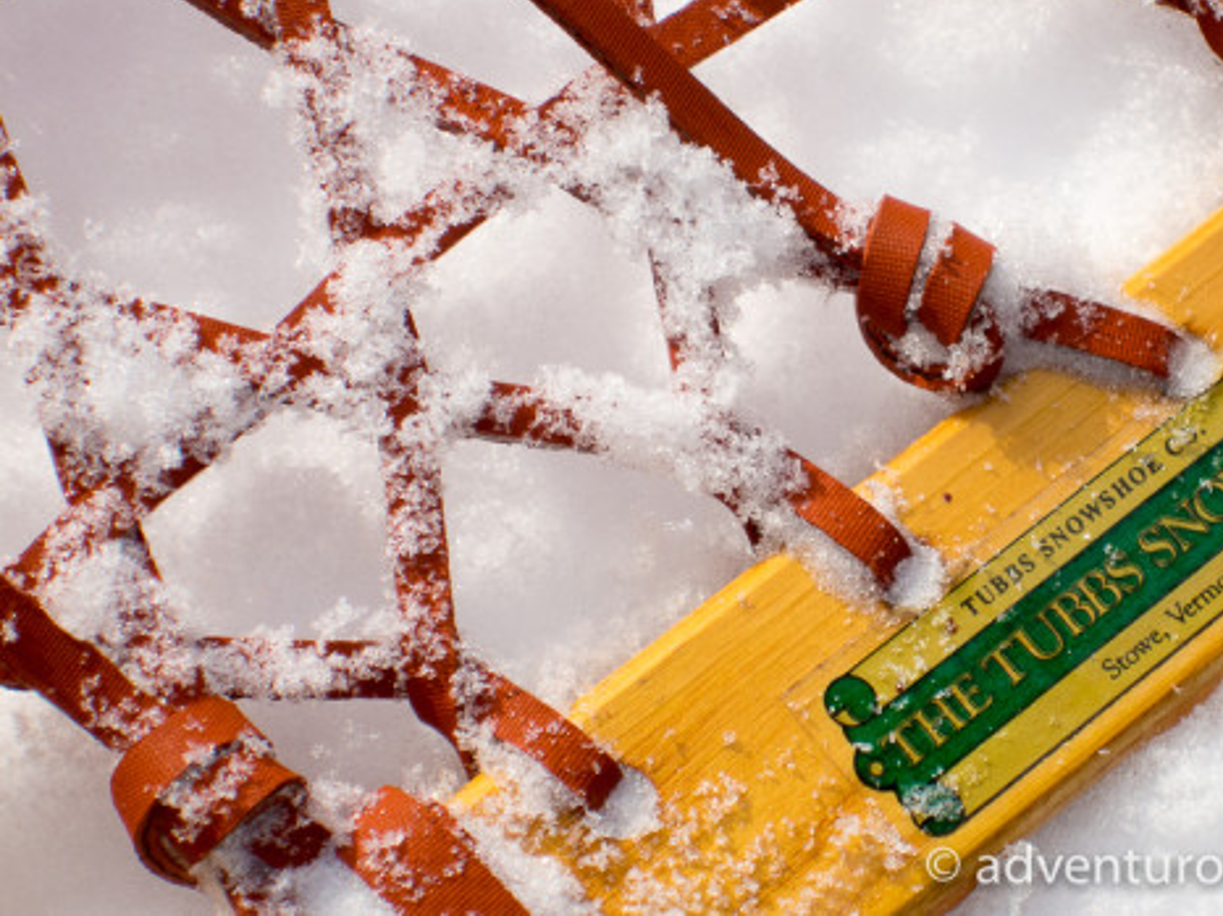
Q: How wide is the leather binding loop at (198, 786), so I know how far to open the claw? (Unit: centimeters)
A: 1.6 centimeters
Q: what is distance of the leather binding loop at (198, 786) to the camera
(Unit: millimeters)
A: 200 millimeters
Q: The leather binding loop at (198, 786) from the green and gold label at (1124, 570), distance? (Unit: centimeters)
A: 9.6 centimeters
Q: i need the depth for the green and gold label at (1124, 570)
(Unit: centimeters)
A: 21.4 centimeters
